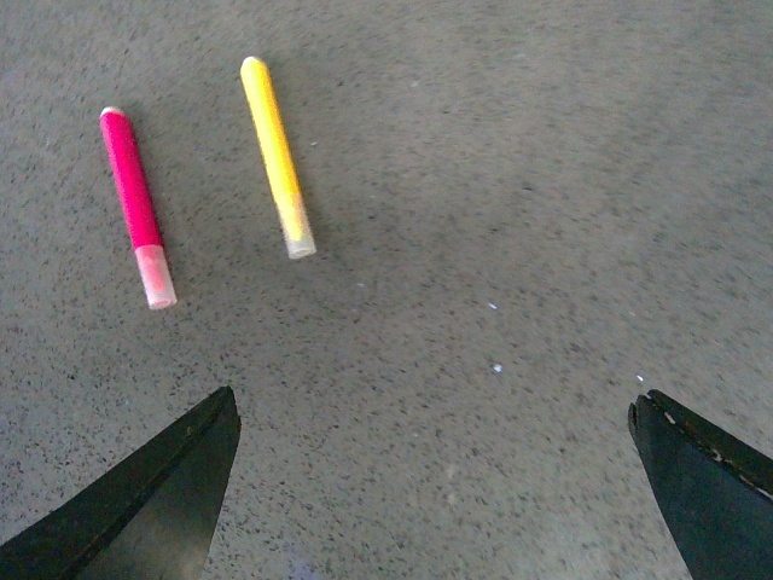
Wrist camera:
The lateral offset of the yellow marker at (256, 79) from the gripper fingertips is 8.9 cm to the left.
With the gripper as reference, the pink pen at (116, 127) sits to the left.
The approach-axis offset between the TCP and the yellow marker is 24.3 cm.
